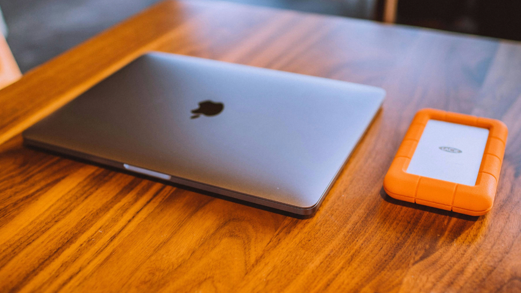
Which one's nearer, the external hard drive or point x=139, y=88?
external hard drive
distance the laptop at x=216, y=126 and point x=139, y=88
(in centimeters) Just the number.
11.2
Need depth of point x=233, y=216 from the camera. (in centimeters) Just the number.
43.3
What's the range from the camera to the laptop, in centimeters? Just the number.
47.7
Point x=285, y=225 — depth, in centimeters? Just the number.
42.5
